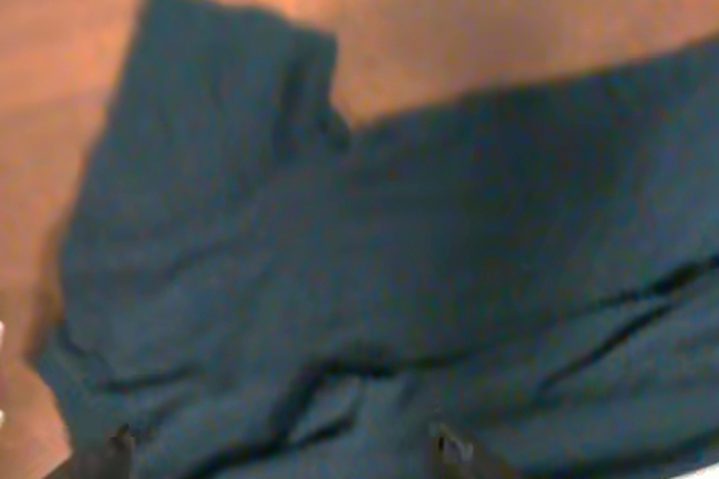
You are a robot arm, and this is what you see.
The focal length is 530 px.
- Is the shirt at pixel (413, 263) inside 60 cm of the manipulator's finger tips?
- yep
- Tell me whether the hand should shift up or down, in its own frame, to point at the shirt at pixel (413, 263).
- down
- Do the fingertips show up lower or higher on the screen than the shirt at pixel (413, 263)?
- lower
